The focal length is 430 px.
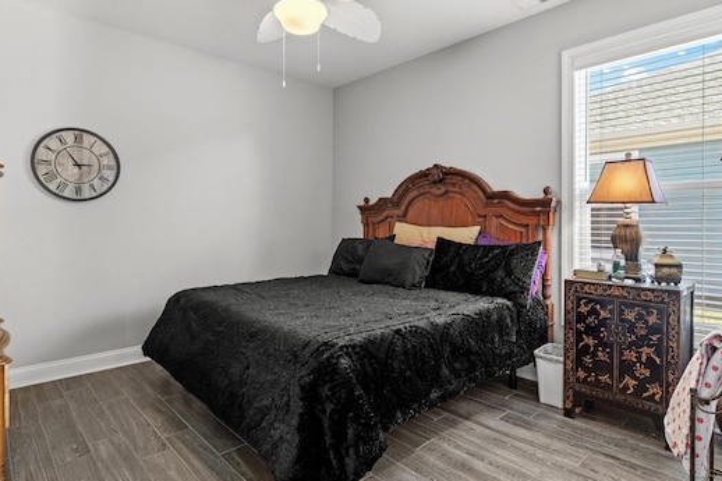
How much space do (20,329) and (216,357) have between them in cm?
192

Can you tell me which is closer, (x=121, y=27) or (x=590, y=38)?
(x=590, y=38)

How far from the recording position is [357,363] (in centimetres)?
191

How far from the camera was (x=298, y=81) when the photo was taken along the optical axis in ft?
15.7

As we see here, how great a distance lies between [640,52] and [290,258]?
143 inches

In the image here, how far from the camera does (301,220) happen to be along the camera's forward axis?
487 centimetres

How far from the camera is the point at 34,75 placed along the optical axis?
324 cm

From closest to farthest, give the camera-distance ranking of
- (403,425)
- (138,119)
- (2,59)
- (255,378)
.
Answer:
(255,378)
(403,425)
(2,59)
(138,119)

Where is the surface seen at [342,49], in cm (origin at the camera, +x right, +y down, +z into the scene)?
(-17, -177, 390)

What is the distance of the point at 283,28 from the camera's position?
8.23 ft

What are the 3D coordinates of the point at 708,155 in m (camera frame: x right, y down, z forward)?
(2.05, -0.50, 2.43)

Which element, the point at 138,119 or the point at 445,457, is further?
the point at 138,119

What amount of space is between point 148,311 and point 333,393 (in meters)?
2.72

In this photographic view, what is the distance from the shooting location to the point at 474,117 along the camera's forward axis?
360cm

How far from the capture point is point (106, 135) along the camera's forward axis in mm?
3582

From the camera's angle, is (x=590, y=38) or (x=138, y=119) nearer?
(x=590, y=38)

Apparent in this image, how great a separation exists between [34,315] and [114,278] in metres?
0.58

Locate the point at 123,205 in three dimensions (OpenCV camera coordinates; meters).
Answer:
(-2.00, -0.30, 3.68)

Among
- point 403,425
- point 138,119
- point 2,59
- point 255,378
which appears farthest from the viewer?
point 138,119

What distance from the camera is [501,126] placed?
3415mm

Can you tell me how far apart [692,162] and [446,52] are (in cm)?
217

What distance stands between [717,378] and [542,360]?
3.73ft

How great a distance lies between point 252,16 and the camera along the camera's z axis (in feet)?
10.9
